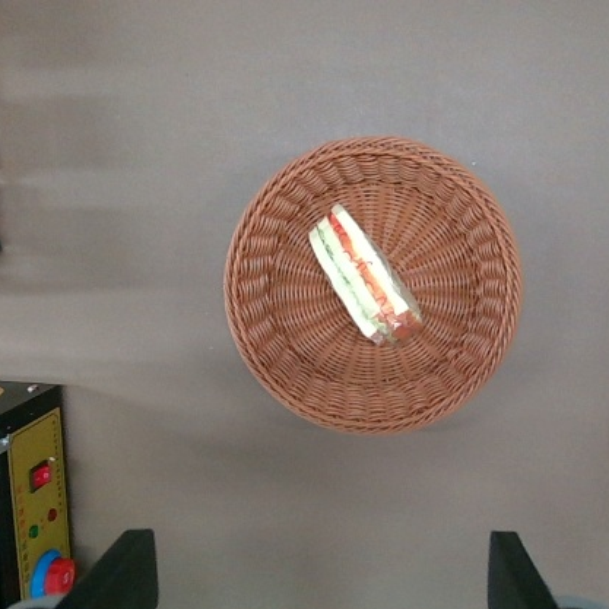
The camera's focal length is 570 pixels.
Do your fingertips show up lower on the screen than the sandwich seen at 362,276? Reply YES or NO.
YES.
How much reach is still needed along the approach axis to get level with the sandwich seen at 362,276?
0.361 meters more.
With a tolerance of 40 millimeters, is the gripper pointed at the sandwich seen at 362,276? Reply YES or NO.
NO
